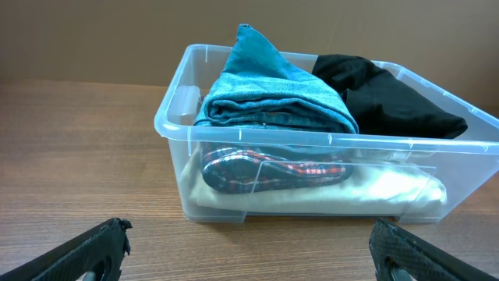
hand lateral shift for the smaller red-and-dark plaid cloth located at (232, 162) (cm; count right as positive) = -1.6
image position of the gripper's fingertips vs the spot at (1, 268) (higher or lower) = higher
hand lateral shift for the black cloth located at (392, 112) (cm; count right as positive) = +16.1
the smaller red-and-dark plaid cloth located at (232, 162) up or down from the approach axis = down
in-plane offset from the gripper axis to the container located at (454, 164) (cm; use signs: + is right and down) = [+21.8, +6.7]
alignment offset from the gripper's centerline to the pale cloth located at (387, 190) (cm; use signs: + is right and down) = [+15.8, +10.6]
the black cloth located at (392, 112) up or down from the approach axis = down
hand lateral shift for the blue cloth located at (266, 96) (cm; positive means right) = +1.7
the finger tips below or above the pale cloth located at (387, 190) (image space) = below
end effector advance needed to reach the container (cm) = 15.8
